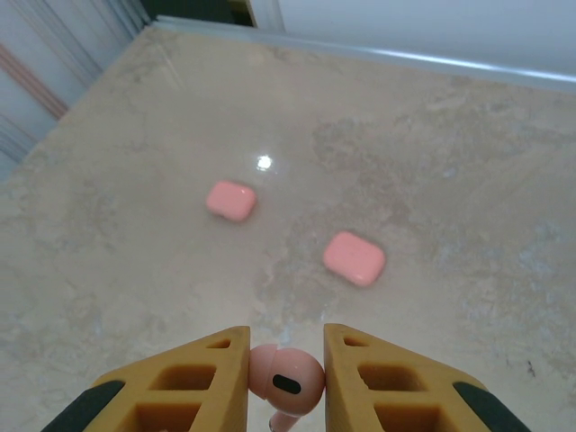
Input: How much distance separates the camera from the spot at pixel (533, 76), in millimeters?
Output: Around 443 mm.
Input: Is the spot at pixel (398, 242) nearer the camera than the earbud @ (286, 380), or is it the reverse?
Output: The closer one is the earbud @ (286, 380).
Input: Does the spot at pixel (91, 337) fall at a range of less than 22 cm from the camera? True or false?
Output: False
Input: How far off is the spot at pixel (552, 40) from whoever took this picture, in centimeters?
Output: Close to 47.8 cm.
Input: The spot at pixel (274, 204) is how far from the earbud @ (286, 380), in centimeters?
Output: Estimated: 35.5 cm.
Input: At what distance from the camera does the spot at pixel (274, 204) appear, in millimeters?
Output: It's roughly 436 mm from the lens.
